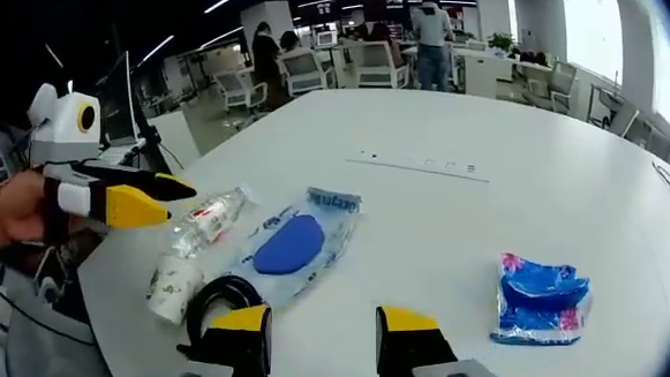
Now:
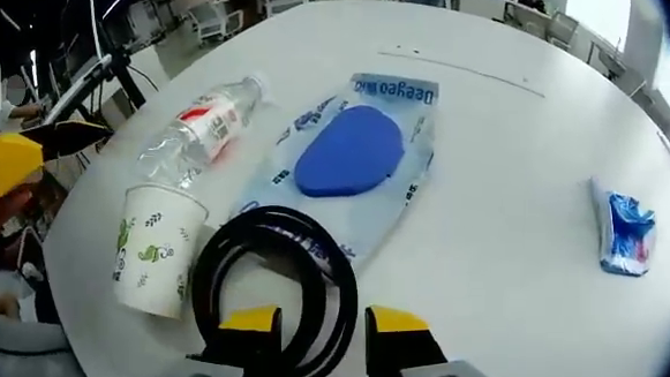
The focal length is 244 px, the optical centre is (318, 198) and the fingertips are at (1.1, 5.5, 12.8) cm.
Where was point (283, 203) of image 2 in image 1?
[243, 274]
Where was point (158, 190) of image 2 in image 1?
[176, 258]
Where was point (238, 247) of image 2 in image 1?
[215, 294]
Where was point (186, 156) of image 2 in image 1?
[195, 238]
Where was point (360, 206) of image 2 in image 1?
[282, 282]
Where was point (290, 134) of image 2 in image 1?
[258, 231]
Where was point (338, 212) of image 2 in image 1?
[269, 284]
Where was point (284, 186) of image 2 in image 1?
[247, 265]
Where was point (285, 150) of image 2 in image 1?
[252, 243]
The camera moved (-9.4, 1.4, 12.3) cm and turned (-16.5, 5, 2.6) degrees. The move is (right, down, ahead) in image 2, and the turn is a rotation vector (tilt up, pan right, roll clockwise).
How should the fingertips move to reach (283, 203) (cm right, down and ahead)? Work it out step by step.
Match in image 1: (243, 274)
Lens distortion: too large to triangulate
Depth by eye ≈ 17.8 cm
Right of the camera = (x - centre x) * depth / focal length = (283 - 318) * 17.8 / 244 = -2.6 cm
Down from the camera = (y - centre y) * depth / focal length = (203 - 198) * 17.8 / 244 = 0.4 cm
Offset = (right, down, depth) - fingertips = (-2.6, 0.4, 17.8) - (1.1, 5.5, 12.8) = (-3.7, -5.1, 5.0) cm
Between the fingers? no
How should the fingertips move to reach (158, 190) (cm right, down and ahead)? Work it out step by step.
Match in image 1: (176, 258)
Lens distortion: too large to triangulate
Depth by eye ≈ 13.5 cm
Right of the camera ≈ -10.5 cm
Down from the camera ≈ -0.5 cm
Offset = (right, down, depth) - fingertips = (-10.5, -0.5, 13.5) - (1.1, 5.5, 12.8) = (-11.6, -6.0, 0.7) cm
Between the fingers? no
